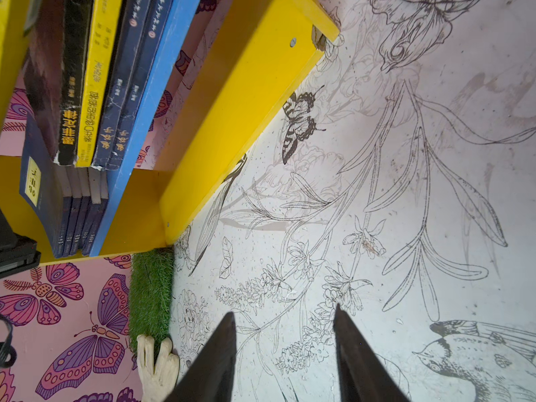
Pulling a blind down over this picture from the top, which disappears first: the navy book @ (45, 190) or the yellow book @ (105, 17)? the yellow book
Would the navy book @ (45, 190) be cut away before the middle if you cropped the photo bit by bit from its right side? no
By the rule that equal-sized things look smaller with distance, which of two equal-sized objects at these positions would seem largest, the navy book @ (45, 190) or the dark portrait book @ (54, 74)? the dark portrait book
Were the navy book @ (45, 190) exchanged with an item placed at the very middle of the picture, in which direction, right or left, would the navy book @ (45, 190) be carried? right
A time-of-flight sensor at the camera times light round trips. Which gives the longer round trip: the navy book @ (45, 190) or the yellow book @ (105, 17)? the navy book
